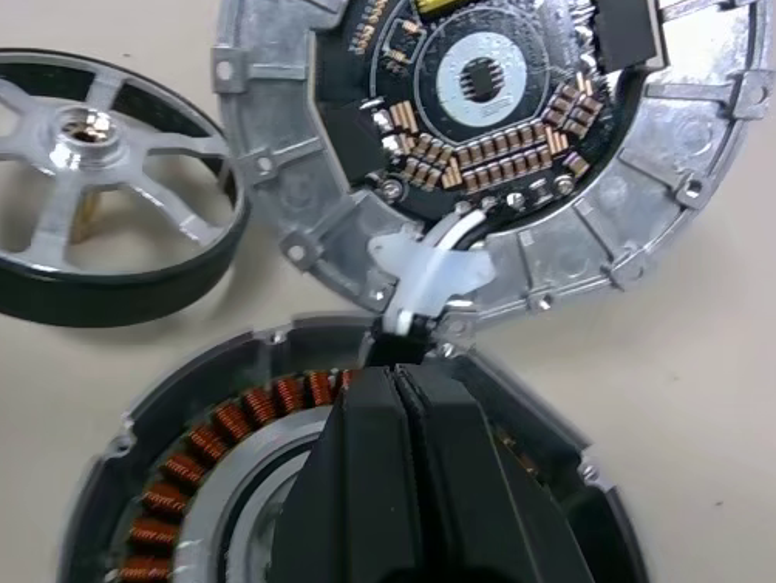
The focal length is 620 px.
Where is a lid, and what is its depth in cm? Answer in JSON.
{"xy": [476, 135], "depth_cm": 11.5}
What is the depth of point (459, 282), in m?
0.12
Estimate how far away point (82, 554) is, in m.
0.10
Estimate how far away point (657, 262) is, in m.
0.12
